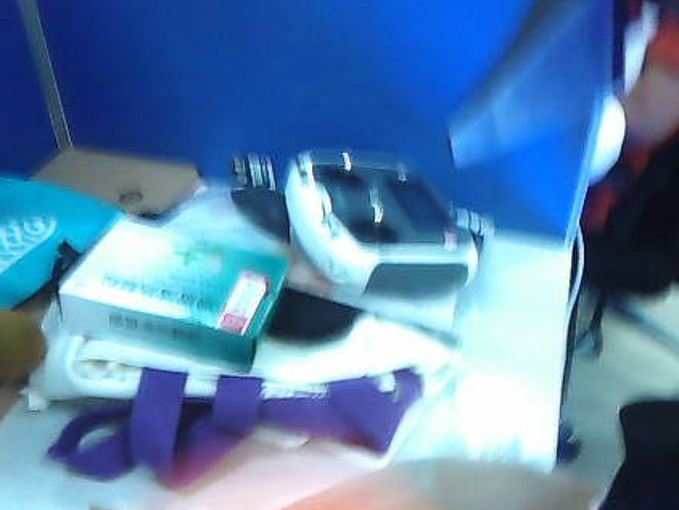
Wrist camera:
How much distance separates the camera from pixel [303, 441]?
It's roughly 556 millimeters from the lens.
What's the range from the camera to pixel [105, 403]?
Its depth is about 561 millimeters.
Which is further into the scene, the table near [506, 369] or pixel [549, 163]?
Pixel [549, 163] lies farther out.
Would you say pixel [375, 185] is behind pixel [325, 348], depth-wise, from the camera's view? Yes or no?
Yes
